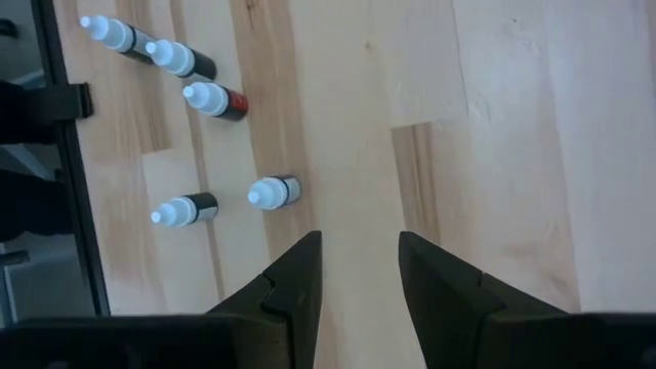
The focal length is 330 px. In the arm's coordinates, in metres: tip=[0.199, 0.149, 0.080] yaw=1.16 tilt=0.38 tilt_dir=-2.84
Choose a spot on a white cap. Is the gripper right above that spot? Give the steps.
White cap: pixel (206, 95)
Where the gripper would land: (386, 205)
Error right in the image ≈ -0.093 m
Error up in the image ≈ 0.062 m
Image right, in the arm's axes = (cos(yaw), sin(yaw)) = (cos(1.16), sin(1.16)) = (0.399, 0.917)
Image up, in the arm's axes = (-sin(yaw), cos(yaw)) = (-0.917, 0.399)
Move = error right * image right + error up * image up = -0.093 * (0.399, 0.917) + 0.062 * (-0.917, 0.399) = (-0.094, -0.061) m
Goal = tip + move = (0.199, 0.149) + (-0.094, -0.061) = (0.105, 0.088) m
Length of the move = sqrt((-0.094)^2 + (-0.061)^2) = 0.112 m
Lined up (within 0.02 m)? 0.112 >= 0.02, so no
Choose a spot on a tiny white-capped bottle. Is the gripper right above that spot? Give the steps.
Tiny white-capped bottle: pixel (274, 191)
Where the gripper would land: (386, 205)
Error right in the image ≈ -0.056 m
Error up in the image ≈ 0.011 m
Image right, in the arm's axes = (cos(yaw), sin(yaw)) = (cos(1.16), sin(1.16)) = (0.399, 0.917)
Image up, in the arm's axes = (-sin(yaw), cos(yaw)) = (-0.917, 0.399)
Move = error right * image right + error up * image up = -0.056 * (0.399, 0.917) + 0.011 * (-0.917, 0.399) = (-0.032, -0.047) m
Goal = tip + move = (0.199, 0.149) + (-0.032, -0.047) = (0.167, 0.102) m
Length of the move = sqrt((-0.032)^2 + (-0.047)^2) = 0.057 m
Lined up (within 0.02 m)? 0.057 >= 0.02, so no
